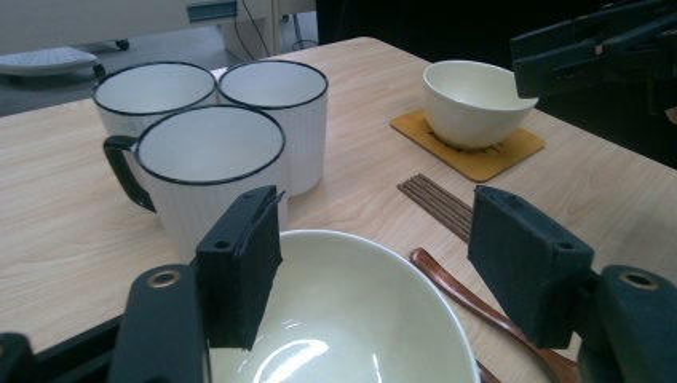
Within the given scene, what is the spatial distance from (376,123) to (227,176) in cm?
21.4

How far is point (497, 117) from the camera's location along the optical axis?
33.1cm

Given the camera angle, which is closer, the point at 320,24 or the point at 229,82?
the point at 229,82

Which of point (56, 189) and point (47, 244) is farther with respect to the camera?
point (56, 189)

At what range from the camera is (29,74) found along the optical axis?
1502 mm

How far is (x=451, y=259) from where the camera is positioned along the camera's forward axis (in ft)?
0.907

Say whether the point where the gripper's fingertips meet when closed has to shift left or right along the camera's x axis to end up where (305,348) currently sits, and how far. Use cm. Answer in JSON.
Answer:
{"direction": "left", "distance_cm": 2.7}

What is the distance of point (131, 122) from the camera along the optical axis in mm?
232

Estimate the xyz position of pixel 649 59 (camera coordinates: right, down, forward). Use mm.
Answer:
(150, -64, 167)

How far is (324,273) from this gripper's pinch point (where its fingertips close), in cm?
7.7

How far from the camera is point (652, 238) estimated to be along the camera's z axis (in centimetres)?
30.9

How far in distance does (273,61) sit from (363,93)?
19.8cm

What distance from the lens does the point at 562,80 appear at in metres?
0.194

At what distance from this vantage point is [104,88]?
0.850ft

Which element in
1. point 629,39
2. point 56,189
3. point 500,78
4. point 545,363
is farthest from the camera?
point 500,78

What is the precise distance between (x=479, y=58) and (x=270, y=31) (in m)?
0.935

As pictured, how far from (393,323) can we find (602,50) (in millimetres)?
182

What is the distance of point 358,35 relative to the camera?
1.478 metres

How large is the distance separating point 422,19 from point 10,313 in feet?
4.685

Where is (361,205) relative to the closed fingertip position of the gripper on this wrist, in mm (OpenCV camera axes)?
(11, 5, 202)

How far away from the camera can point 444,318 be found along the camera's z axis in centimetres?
14.7

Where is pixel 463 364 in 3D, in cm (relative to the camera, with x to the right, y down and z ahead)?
(4.8, 6.7, 13.3)

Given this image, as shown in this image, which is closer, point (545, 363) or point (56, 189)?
point (545, 363)

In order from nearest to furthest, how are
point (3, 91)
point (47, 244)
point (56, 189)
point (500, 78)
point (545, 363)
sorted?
point (545, 363) → point (47, 244) → point (56, 189) → point (500, 78) → point (3, 91)

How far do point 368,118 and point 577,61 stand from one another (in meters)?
0.261

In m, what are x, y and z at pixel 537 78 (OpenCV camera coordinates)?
(0.115, -0.065, 0.199)

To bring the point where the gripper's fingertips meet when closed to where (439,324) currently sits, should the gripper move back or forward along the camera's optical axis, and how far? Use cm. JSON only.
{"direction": "forward", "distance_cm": 3.5}
